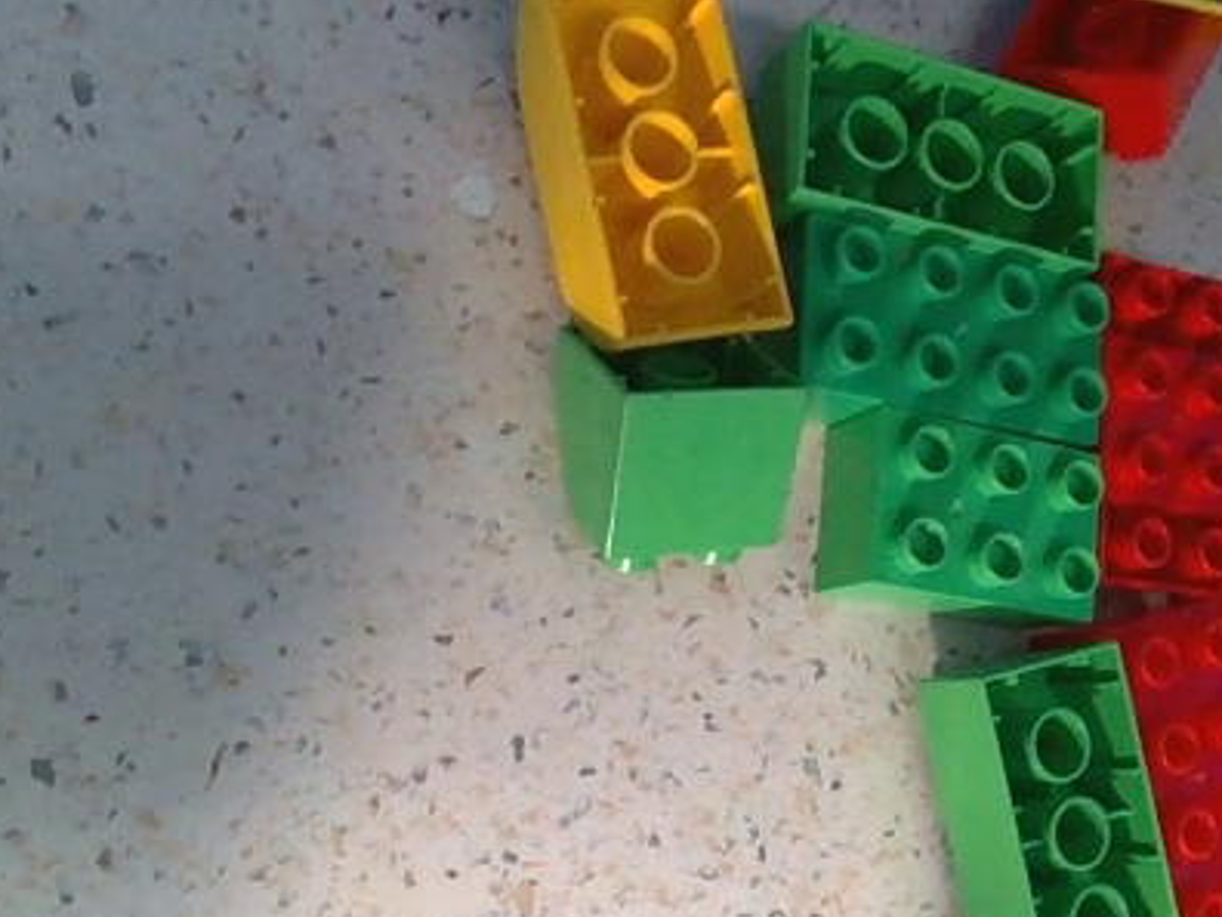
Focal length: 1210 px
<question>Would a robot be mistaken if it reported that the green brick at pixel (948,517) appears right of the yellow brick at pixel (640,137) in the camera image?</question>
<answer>no</answer>
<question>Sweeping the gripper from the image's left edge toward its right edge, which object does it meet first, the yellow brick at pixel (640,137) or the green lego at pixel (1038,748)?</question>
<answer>the yellow brick</answer>
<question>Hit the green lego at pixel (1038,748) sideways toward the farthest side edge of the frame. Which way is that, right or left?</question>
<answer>left</answer>
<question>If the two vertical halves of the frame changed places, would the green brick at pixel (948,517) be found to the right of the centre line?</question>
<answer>no</answer>
